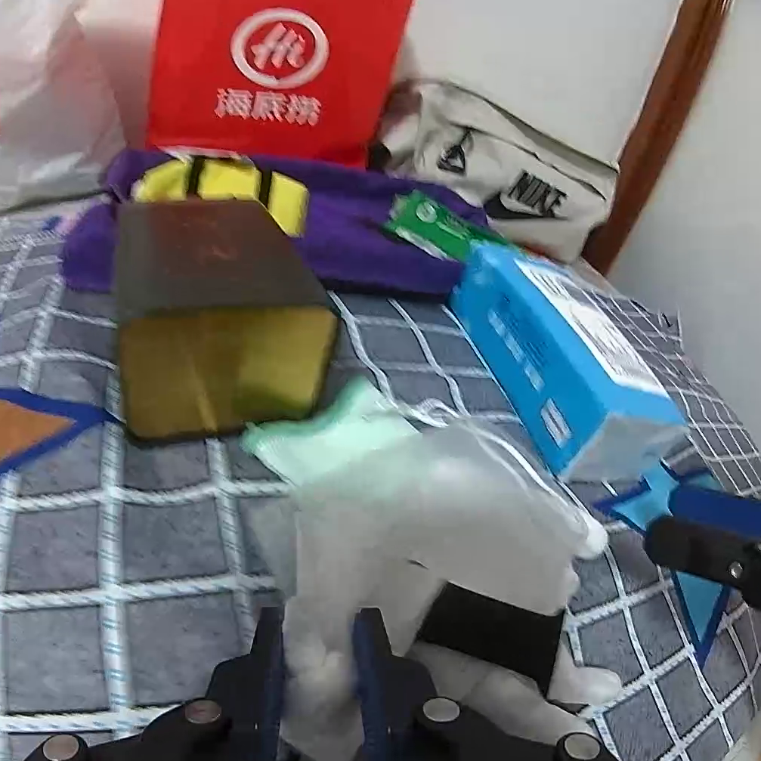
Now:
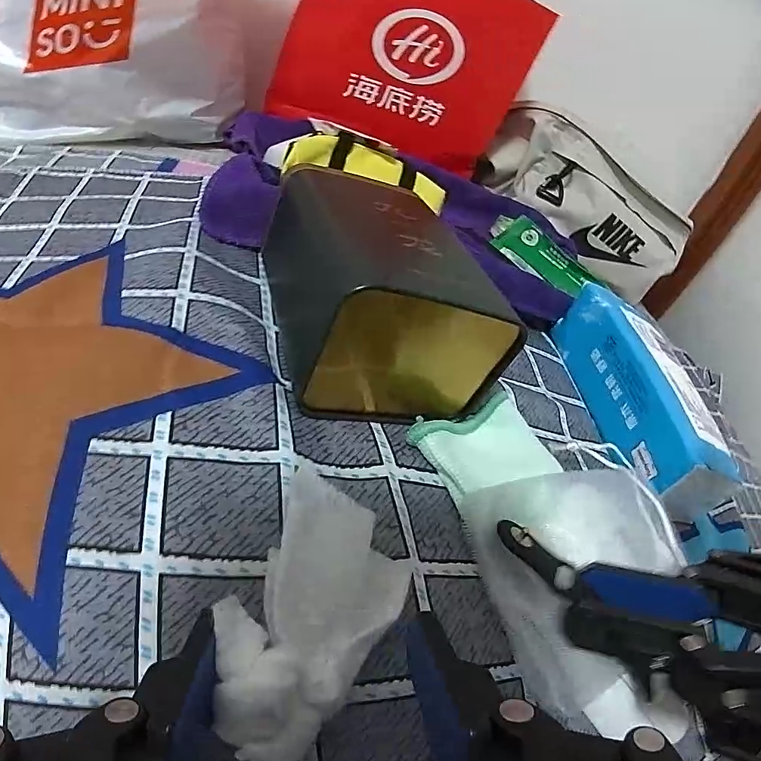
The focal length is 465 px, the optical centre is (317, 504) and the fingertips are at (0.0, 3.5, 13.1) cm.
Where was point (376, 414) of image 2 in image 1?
[218, 431]
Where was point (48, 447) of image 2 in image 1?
out of view
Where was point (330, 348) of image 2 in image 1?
[134, 381]
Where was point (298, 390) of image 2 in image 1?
[125, 426]
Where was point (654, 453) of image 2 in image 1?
[563, 410]
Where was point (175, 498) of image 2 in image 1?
[15, 546]
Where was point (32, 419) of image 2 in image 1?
out of view
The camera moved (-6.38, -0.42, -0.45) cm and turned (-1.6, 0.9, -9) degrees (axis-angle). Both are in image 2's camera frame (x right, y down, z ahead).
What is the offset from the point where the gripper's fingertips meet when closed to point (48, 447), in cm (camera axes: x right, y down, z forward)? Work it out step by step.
Same point in image 1: out of view, so can't triangulate
Depth by eye ≈ 13.1 cm
Right of the camera ≈ -8.7 cm
Down from the camera ≈ -1.8 cm
Offset = (right, down, depth) - fingertips = (-8.7, -1.8, 13.1) - (0.0, 3.5, 13.1) = (-8.7, -5.3, 0.0) cm
Would the fingertips close on that exact spot? no
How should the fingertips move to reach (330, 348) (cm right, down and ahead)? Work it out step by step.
Same point in image 1: (134, 381)
Lens distortion: too large to triangulate
Depth by eye ≈ 14.9 cm
Right of the camera ≈ 0.4 cm
Down from the camera ≈ -5.2 cm
Offset = (right, down, depth) - fingertips = (0.4, -5.2, 14.9) - (0.0, 3.5, 13.1) = (0.4, -8.7, 1.8) cm
Would the fingertips close on that exact spot? no
